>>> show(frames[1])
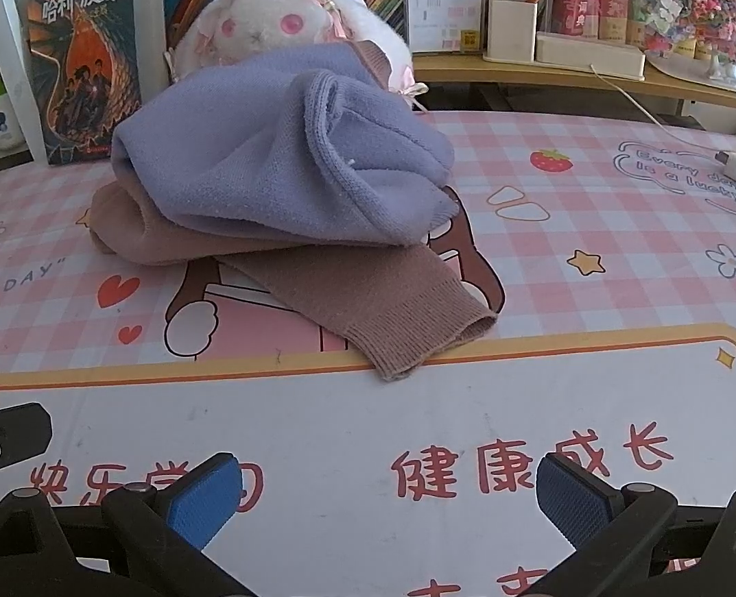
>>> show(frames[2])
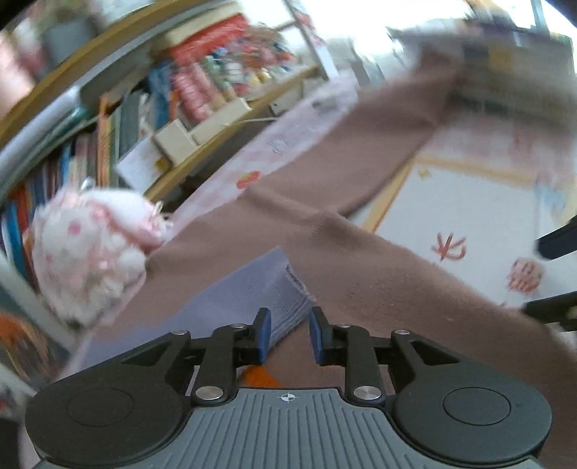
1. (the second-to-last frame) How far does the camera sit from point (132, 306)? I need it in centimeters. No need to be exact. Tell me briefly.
Roughly 31cm.
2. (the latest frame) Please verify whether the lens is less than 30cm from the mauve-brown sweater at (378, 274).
yes
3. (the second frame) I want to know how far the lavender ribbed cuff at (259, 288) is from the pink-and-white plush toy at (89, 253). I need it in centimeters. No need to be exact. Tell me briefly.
About 25cm, straight-line.
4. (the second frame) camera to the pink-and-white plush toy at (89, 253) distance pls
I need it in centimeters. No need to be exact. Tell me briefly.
Roughly 28cm from the viewpoint.
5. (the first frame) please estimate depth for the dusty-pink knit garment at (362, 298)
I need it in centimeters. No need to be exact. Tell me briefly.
29cm or so.
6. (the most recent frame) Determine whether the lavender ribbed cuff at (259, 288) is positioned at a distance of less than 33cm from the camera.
yes
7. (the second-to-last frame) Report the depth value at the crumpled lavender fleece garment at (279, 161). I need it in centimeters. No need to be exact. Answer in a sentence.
I'd say 23cm.
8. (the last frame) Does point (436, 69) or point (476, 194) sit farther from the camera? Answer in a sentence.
Point (436, 69) is deeper.
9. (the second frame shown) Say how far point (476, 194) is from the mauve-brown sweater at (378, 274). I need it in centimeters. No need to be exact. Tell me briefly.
Estimated: 12cm.
